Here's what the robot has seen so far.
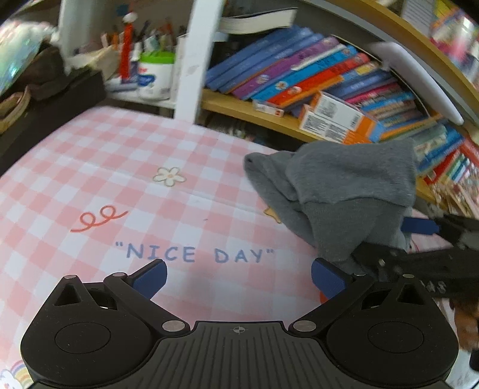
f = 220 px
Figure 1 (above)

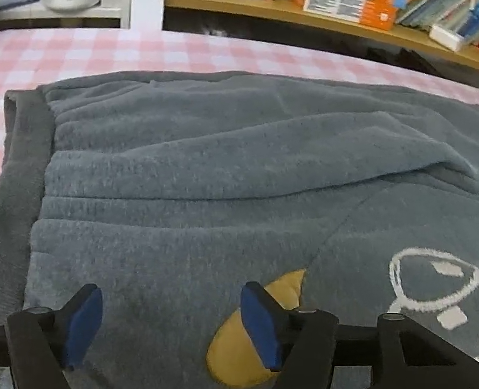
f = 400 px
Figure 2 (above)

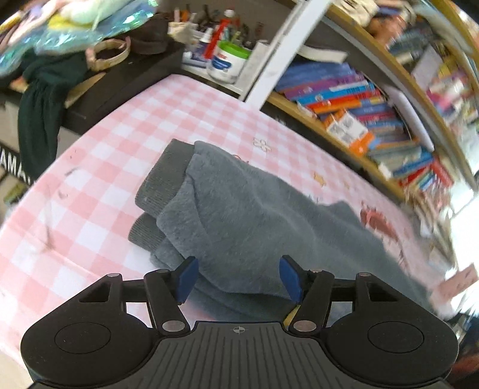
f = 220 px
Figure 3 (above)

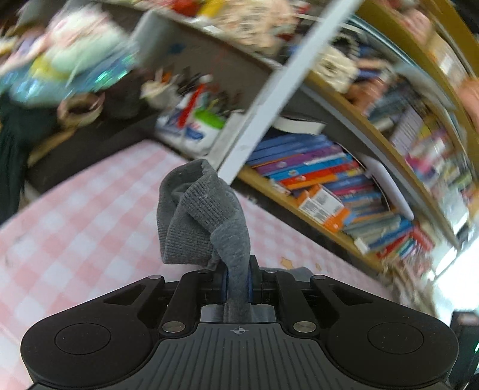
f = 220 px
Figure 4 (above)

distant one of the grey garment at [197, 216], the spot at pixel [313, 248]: the spot at pixel [313, 248]
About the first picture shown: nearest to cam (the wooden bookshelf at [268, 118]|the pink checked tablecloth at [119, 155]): the pink checked tablecloth
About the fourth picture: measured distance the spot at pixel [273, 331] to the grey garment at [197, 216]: 3.5 inches
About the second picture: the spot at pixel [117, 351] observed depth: 6.2 inches
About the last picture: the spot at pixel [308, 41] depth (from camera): 13.6 inches
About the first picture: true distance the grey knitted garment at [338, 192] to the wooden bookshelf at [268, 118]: 9.7 inches
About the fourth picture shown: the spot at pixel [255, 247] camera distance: 15.5 inches
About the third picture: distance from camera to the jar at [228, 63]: 18.5 inches
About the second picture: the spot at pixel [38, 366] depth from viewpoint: 2.6 inches
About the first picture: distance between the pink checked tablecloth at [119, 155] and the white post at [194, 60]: 7.4 inches
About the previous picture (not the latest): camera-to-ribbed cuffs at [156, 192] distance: 6.9 inches
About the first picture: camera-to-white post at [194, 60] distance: 11.5 inches
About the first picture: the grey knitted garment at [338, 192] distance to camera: 7.2 inches
